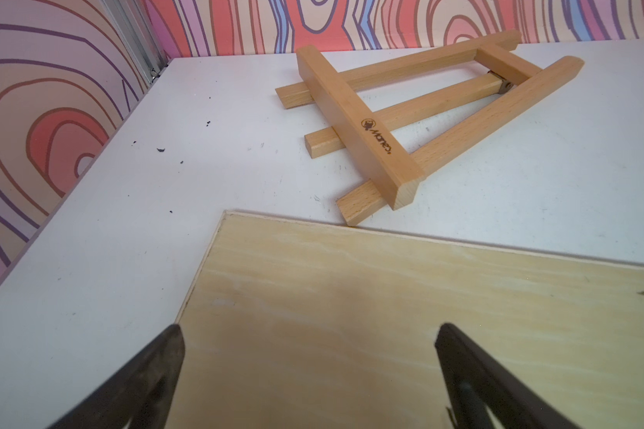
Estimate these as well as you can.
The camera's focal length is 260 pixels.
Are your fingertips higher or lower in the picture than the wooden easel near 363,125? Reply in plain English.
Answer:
In the picture, the fingertips appear lower than the wooden easel near 363,125.
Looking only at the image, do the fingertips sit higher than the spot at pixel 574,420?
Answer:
Yes.
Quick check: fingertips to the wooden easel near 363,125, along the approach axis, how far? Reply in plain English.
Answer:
The along-axis distance from the fingertips to the wooden easel near 363,125 works out to 13.1 cm.
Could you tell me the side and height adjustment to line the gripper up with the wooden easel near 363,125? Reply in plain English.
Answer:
For a straight-on approach to the wooden easel near 363,125, shift the end effector 4.0 cm right and 4.3 cm up.
